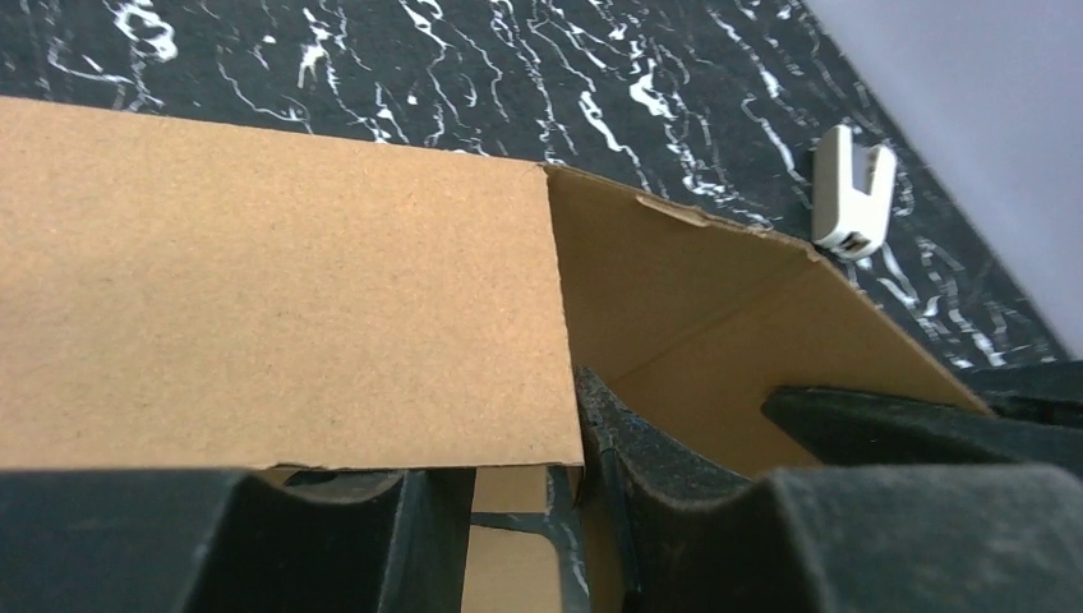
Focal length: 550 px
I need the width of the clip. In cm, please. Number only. 5.2
